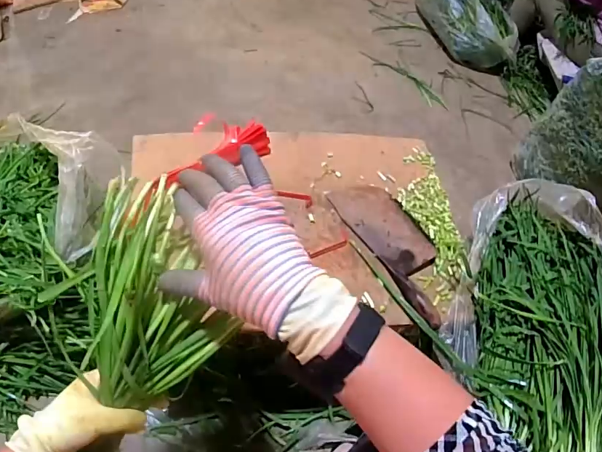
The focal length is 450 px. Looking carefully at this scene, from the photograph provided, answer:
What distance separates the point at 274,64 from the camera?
1.529 metres

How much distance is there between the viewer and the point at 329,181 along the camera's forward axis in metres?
0.827

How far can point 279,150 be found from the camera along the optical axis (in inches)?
33.53

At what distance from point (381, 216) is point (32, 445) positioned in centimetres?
64.8

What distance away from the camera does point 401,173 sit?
2.918 ft

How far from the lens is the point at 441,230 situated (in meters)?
0.814

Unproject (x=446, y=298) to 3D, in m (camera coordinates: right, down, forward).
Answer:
(0.258, 0.113, 0.747)

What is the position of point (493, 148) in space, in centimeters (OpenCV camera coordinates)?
(75.6, -31.3, 159.8)

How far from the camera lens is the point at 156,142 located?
789mm

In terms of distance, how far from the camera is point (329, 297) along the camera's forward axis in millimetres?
348

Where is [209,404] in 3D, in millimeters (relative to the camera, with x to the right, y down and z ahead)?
(-180, 367, 855)

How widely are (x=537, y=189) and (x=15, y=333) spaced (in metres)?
1.129

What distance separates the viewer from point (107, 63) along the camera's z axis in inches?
55.06

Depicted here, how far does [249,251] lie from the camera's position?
37.4 cm
